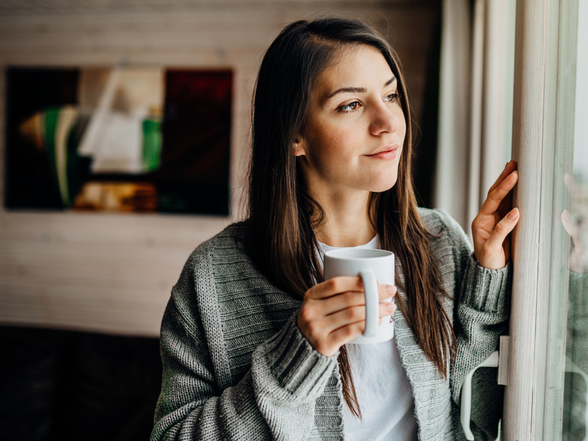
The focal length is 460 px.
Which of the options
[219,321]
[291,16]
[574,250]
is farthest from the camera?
[291,16]

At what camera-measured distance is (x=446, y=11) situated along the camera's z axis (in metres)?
1.92

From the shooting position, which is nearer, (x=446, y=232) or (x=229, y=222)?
(x=446, y=232)

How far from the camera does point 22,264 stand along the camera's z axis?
3396 mm

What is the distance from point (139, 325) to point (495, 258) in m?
2.90

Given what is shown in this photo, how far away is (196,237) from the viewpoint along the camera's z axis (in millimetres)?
3111

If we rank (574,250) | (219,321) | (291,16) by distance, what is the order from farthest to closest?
(291,16), (219,321), (574,250)

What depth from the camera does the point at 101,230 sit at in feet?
10.7

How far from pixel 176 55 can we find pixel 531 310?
2.86 m

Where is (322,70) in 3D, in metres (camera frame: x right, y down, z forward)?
(0.05, -0.28, 0.88)

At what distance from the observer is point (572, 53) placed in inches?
26.1

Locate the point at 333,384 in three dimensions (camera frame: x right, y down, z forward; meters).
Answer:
(0.07, 0.30, 0.83)

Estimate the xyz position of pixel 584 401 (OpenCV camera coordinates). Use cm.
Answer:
(40, 25, 61)

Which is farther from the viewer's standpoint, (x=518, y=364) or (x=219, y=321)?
(x=219, y=321)

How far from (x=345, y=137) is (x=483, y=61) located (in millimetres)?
1219

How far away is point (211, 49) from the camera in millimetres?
3022

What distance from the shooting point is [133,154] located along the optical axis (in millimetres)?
3090

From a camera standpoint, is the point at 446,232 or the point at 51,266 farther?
the point at 51,266

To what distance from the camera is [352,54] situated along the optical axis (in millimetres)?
883

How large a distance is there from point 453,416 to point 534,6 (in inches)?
30.1

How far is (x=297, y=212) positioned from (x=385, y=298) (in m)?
0.36

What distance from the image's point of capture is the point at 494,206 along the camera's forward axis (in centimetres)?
79

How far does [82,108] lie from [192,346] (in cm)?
274
